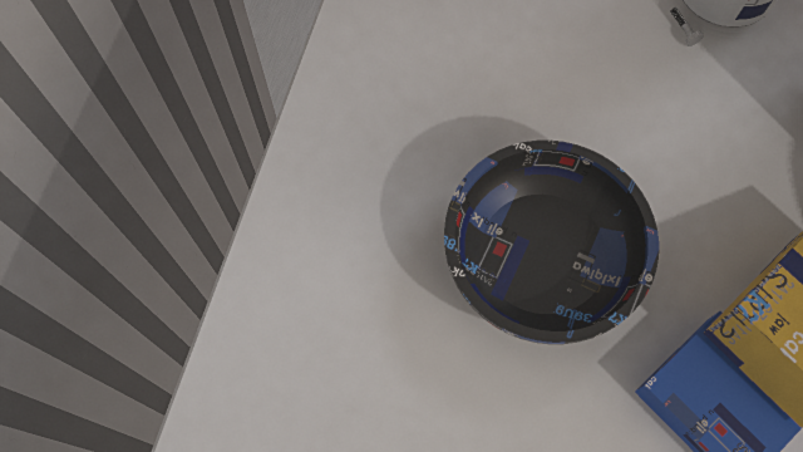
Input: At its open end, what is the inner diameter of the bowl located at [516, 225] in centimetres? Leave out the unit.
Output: 8.6
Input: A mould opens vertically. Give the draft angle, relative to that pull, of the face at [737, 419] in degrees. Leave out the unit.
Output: 90
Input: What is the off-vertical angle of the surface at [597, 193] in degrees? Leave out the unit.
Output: 40
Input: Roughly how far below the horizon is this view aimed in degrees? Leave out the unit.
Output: 69
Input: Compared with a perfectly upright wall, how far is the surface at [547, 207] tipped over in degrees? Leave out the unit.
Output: 90
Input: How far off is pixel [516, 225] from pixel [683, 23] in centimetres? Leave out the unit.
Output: 14.6
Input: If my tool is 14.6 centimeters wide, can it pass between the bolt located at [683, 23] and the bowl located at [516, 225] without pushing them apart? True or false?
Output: false
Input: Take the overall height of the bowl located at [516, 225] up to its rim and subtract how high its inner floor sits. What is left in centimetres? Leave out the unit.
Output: 2.2
